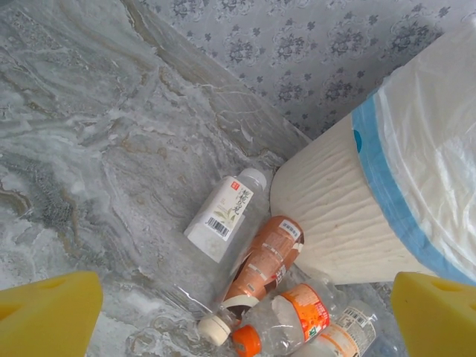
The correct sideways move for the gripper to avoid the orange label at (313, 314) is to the left.
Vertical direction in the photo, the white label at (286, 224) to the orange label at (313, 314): down.
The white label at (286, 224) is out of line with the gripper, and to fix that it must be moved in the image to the left.
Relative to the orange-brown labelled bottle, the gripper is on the left.
